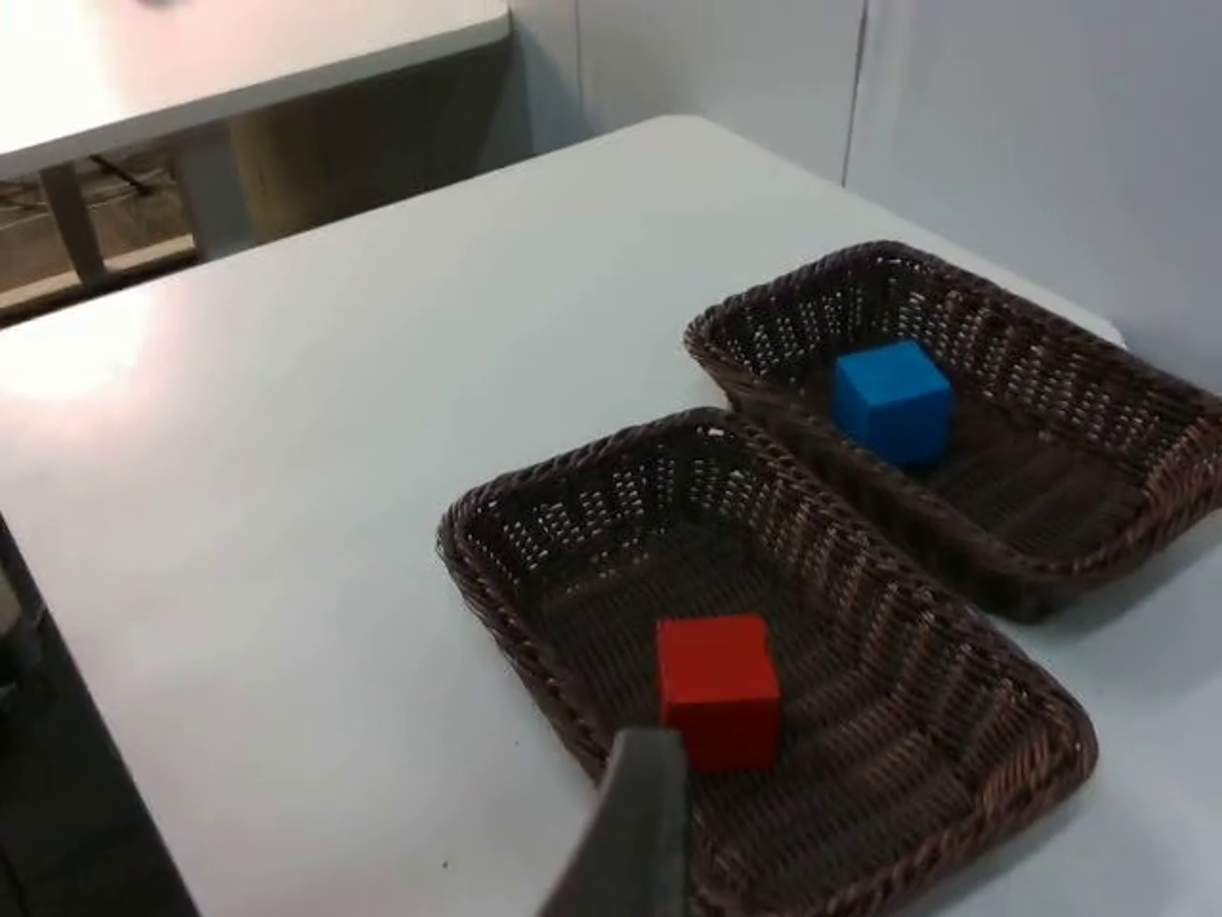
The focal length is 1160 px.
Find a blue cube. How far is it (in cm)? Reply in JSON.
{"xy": [892, 402], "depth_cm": 65.0}
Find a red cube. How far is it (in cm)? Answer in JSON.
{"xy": [720, 690], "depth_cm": 50.3}
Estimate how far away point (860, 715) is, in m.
0.55
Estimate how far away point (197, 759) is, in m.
0.56
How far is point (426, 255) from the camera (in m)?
0.93
